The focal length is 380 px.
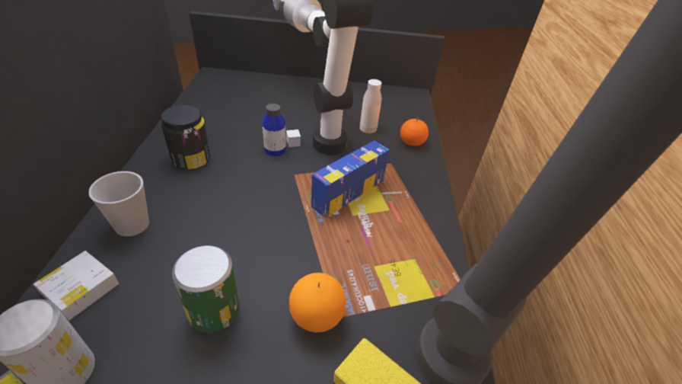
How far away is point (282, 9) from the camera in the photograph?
3.090ft

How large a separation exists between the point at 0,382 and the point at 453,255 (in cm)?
65.9

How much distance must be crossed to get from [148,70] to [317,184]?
2.115ft

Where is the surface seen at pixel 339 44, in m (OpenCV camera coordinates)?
(-0.002, -0.269, 0.701)

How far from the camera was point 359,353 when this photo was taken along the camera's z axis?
505 mm

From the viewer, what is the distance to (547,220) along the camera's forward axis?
1.031 feet

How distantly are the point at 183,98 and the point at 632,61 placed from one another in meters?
1.000

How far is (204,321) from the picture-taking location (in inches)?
20.50

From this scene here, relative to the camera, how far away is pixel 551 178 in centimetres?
30.2

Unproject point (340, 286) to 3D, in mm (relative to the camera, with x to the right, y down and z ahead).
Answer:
(-1, 134, 550)

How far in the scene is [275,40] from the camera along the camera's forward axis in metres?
1.097

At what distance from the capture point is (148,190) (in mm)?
752

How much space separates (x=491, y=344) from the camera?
0.410m

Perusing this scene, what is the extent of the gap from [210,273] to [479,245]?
1017 mm

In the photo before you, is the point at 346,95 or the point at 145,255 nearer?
the point at 145,255

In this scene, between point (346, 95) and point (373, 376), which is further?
point (346, 95)

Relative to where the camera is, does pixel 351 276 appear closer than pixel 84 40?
Yes
